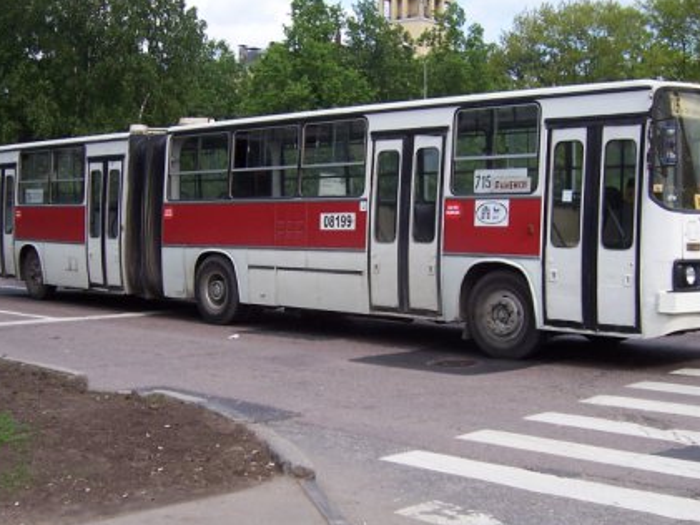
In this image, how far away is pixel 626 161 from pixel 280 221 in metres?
5.93

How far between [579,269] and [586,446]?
374 centimetres

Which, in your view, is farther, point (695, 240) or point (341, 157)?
point (341, 157)

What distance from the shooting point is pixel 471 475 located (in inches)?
262

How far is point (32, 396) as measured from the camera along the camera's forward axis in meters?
8.81

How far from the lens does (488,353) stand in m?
12.0

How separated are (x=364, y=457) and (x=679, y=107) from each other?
5.78m

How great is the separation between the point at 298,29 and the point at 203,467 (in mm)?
54435

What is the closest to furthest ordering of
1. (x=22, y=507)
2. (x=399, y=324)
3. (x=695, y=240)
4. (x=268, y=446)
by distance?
(x=22, y=507)
(x=268, y=446)
(x=695, y=240)
(x=399, y=324)

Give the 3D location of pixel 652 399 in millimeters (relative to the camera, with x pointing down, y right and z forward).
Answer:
(1354, 2988, 9323)

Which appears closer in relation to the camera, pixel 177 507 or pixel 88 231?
pixel 177 507

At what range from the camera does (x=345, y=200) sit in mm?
13772

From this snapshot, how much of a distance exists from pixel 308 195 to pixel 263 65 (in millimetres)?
43724

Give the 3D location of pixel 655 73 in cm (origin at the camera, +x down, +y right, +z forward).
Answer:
(-909, 1475, 4605)

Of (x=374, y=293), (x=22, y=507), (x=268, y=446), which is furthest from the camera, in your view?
(x=374, y=293)

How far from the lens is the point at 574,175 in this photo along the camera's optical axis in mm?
11050

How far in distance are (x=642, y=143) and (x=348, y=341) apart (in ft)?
17.8

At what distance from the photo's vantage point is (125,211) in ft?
58.7

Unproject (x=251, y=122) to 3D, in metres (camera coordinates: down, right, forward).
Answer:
(-2.24, -1.57, 15.41)

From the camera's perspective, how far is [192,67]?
41.6 meters

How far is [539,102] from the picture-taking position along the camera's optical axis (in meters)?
11.4

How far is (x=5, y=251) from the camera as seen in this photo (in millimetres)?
21503

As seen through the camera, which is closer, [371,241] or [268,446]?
[268,446]
